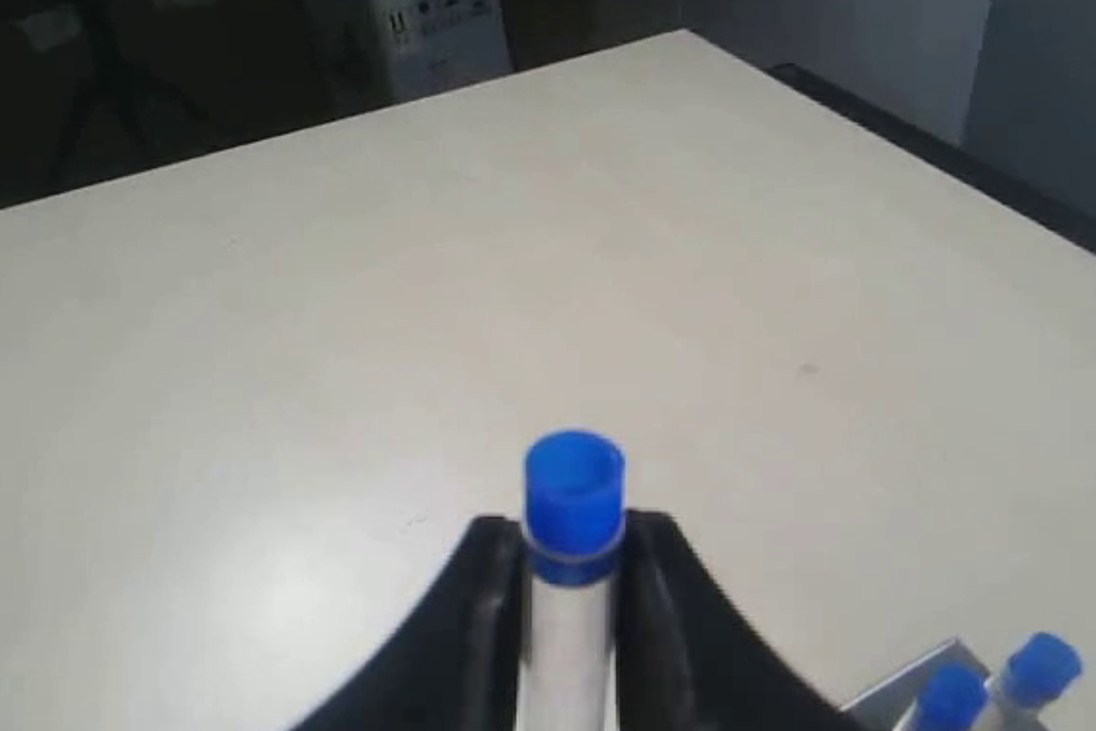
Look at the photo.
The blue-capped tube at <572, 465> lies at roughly 10.5 cm from the camera.
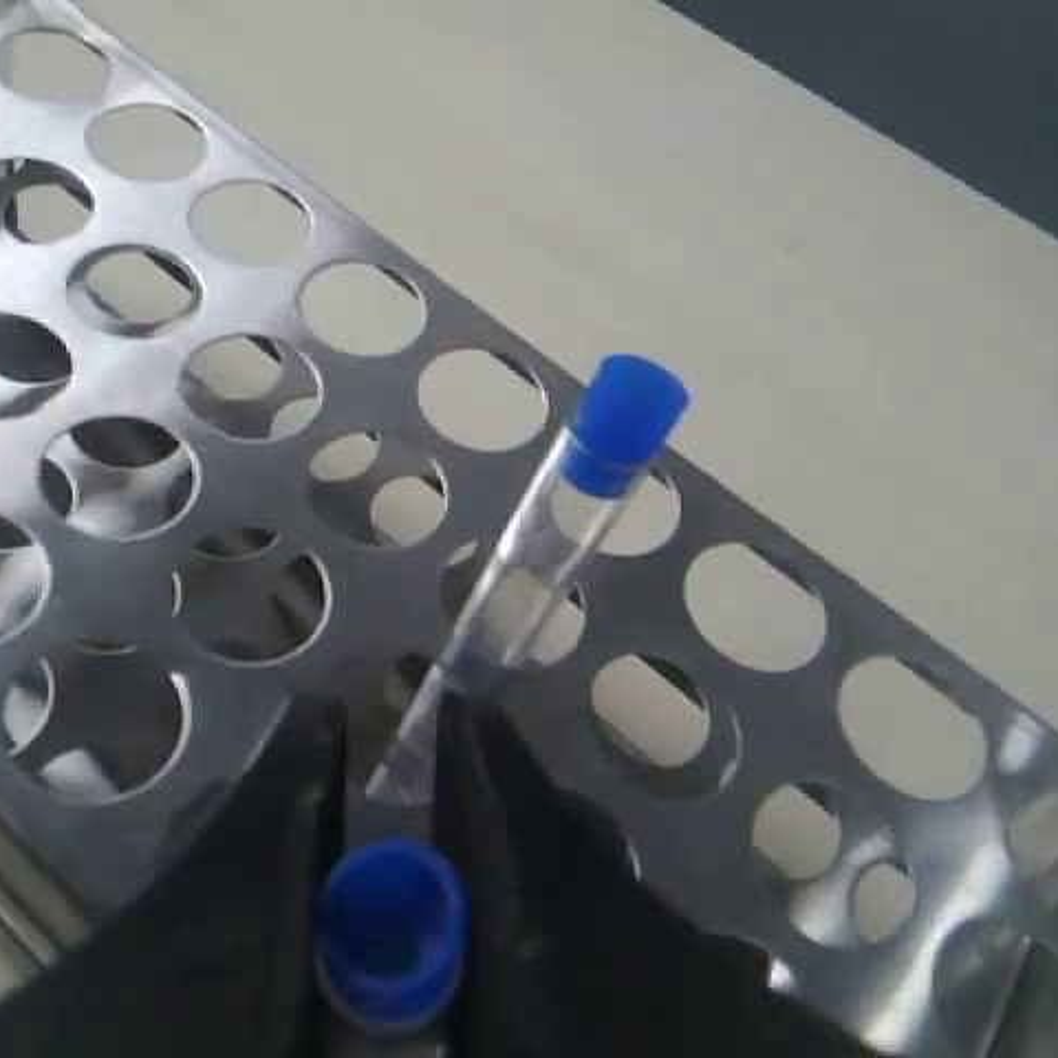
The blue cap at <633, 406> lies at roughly 13.3 cm from the camera.
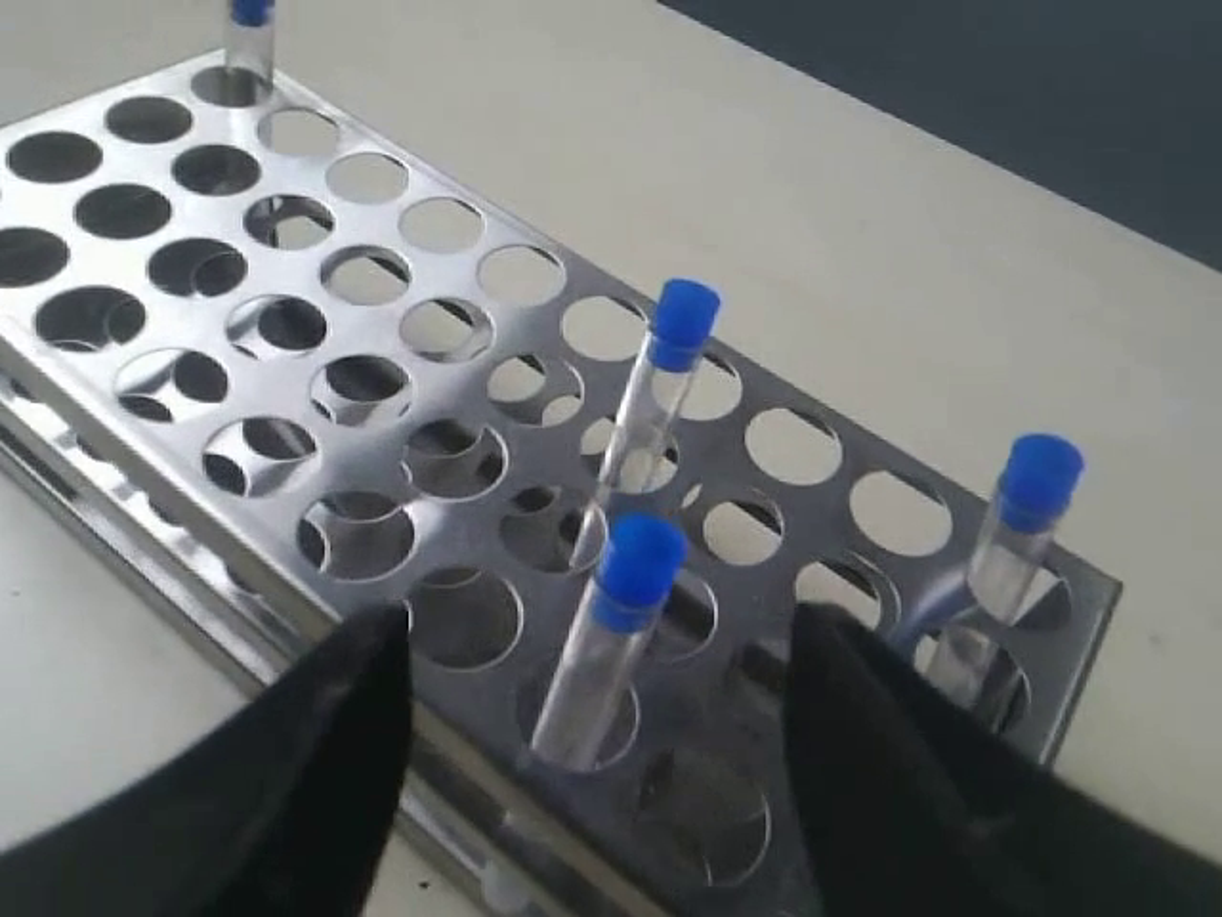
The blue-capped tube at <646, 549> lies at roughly 14.1 cm from the camera.
